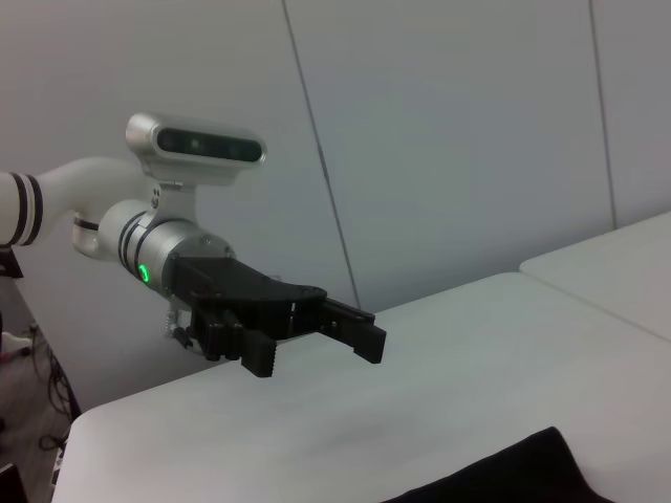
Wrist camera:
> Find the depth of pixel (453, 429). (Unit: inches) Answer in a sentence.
Along the camera's viewing axis, pixel (453, 429) is 21.8 in out.
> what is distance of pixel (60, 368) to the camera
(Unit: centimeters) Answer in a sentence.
The camera is separated from pixel (60, 368) by 89.5 cm.
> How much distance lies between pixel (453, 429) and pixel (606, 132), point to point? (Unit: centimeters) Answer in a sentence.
From pixel (453, 429) to pixel (606, 132) it is 55.4 cm.
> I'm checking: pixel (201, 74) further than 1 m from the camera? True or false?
false
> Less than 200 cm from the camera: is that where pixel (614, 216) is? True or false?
true
